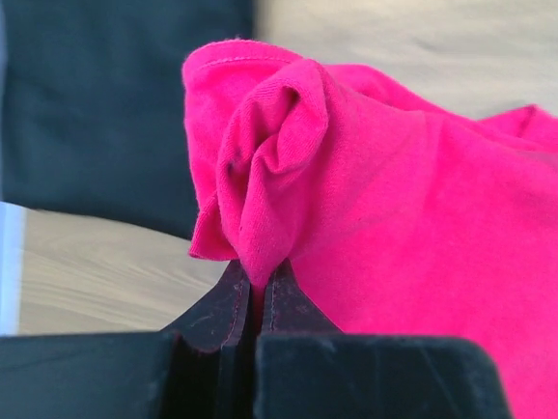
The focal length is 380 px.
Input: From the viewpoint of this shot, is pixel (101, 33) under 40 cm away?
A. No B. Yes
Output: B
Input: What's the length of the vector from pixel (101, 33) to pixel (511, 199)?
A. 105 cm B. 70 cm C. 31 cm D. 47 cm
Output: C
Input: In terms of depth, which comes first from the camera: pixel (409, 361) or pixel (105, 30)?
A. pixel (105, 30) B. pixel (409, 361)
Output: B
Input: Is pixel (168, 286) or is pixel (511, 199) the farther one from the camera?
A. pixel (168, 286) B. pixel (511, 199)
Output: A
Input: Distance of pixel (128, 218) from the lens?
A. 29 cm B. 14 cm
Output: A
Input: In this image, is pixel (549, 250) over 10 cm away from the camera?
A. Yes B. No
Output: A
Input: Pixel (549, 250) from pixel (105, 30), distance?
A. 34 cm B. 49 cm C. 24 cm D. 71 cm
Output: A
